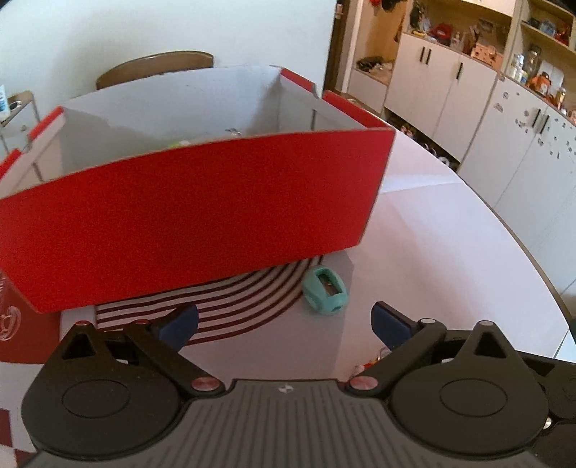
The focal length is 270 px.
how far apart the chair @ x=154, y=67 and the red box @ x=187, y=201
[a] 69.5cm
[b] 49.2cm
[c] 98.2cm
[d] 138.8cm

c

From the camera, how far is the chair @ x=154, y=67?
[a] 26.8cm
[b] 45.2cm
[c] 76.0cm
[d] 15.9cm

c

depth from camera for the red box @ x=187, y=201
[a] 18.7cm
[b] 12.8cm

b

